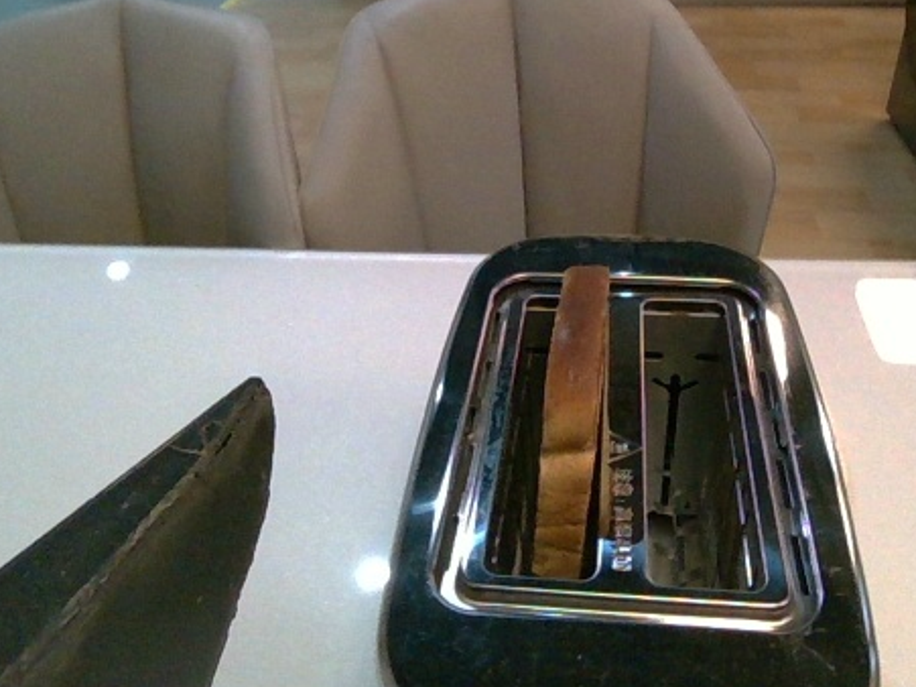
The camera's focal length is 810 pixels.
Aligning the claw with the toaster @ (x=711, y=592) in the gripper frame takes 0.05 m right and 0.15 m down.
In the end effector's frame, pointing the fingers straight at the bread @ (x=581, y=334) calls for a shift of 0.01 m right and 0.11 m down.
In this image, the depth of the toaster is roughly 0.25 m.
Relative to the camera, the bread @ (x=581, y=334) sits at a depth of 0.30 m.
